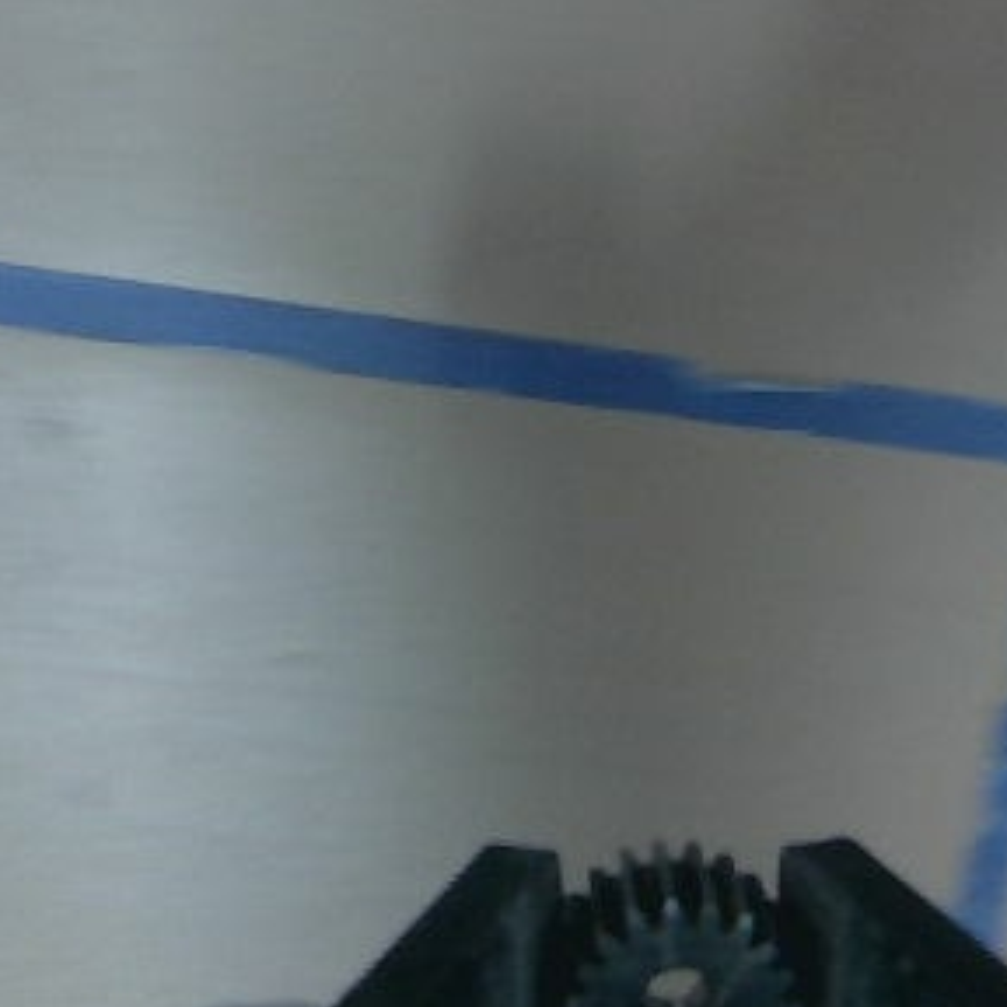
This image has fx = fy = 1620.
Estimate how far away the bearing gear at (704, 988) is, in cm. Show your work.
True size ≈ 1.7 cm
Edges: (577, 976), (793, 997)
Apparent size = sqrt((793 - 577)^2 + (997 - 976)^2) = 217 px
Distance from the camera = focal length * true size / apparent size = 1620 * 1.7 / 217 = 12.7 cm
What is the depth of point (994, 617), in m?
0.263
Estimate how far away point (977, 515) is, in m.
0.257
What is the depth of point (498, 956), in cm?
12.8
